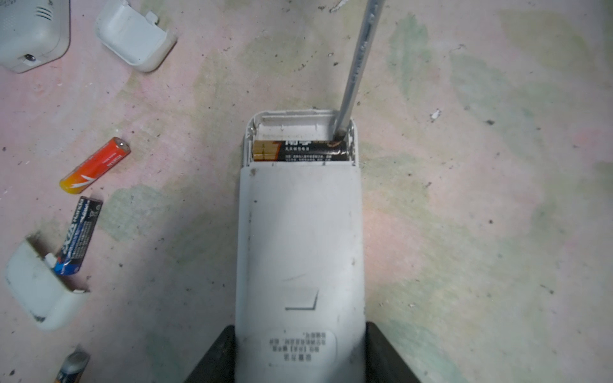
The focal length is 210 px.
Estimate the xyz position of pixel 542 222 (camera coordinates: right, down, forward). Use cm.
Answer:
(10.4, 0.5, 9.2)

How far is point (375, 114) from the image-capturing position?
4.32 inches

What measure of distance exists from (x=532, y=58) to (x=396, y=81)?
0.06 meters

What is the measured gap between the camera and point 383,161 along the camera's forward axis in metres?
0.11

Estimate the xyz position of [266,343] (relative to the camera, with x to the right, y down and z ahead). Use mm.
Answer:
(-12, 48, 82)

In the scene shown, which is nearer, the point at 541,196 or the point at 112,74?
the point at 541,196

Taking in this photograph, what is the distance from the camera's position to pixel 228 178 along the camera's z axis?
0.12 meters

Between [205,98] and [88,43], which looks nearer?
[205,98]

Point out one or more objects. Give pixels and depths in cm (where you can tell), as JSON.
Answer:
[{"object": "white remote control", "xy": [298, 232]}, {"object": "seated battery", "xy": [300, 151], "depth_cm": 9.7}]

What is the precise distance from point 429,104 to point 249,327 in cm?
12.6

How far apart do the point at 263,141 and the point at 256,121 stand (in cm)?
1.4

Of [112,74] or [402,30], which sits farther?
[112,74]

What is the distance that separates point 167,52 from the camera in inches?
5.44

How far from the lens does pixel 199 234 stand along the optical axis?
0.12 m

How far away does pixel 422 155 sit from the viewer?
10.3cm

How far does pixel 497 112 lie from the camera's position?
100mm

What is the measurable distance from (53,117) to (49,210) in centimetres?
6.1

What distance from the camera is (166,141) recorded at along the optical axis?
130mm
